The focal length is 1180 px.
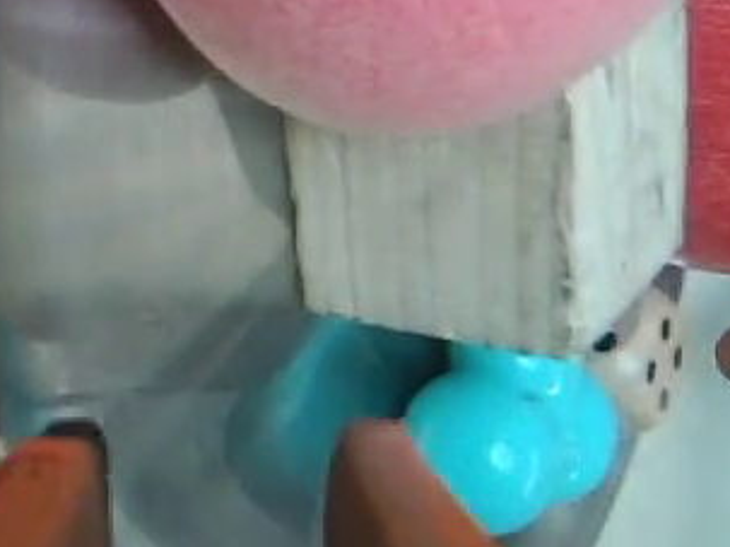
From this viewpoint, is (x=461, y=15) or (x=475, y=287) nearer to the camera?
(x=461, y=15)

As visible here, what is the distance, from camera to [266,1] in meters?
0.128

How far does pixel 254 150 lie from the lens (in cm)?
18.1

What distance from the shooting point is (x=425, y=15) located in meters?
0.126

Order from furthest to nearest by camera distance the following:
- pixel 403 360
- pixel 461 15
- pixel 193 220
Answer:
pixel 403 360, pixel 193 220, pixel 461 15

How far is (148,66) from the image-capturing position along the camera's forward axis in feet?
0.517

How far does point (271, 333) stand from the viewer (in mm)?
191

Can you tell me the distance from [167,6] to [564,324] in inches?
2.94

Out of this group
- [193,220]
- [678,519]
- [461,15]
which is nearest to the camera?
[461,15]

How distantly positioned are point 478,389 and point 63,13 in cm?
11.6

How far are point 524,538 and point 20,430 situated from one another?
0.524ft

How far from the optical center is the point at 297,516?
203 mm

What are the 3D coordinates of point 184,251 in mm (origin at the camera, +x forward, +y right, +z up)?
(170, -26, 3)

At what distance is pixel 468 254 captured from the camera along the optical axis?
17.9 centimetres

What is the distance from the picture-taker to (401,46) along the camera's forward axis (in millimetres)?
129

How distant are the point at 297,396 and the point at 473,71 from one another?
0.082m

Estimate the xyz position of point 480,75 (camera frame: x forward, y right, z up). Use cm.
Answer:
(13.5, 1.3, 2.2)

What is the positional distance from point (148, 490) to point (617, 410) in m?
0.135

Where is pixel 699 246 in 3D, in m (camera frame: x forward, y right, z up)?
(0.269, 0.071, 0.006)

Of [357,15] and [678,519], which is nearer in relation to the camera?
[357,15]

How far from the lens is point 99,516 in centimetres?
10.6

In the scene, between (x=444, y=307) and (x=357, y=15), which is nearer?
(x=357, y=15)
